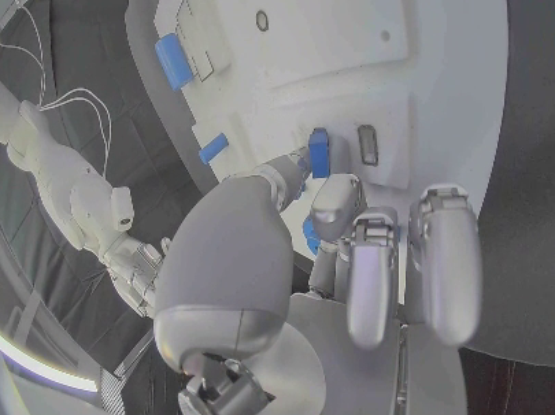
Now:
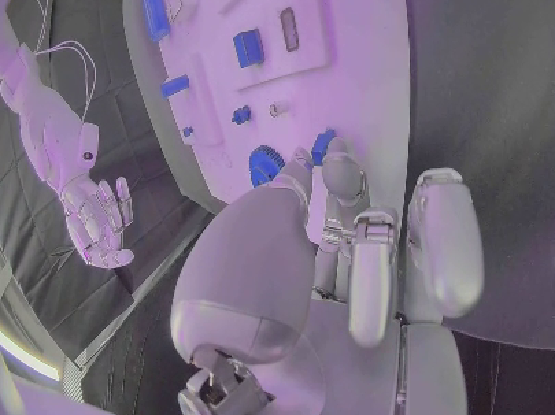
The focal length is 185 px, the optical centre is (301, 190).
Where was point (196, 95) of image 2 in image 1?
[237, 154]
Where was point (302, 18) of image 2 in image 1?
[387, 143]
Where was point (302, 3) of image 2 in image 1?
[389, 128]
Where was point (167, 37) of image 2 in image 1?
[192, 86]
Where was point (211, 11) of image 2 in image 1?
[253, 78]
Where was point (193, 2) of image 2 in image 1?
[227, 63]
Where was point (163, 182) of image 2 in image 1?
[188, 192]
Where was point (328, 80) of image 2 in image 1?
[402, 194]
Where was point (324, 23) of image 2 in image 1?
[410, 154]
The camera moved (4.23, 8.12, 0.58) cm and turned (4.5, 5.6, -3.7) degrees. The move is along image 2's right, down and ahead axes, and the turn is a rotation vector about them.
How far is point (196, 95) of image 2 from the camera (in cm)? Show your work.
In image 1: (237, 154)
Lens distortion: too large to triangulate
Depth ≈ 22.3 cm
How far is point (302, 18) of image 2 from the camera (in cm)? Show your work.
In image 1: (387, 143)
Lens distortion: too large to triangulate
Depth ≈ 10.5 cm
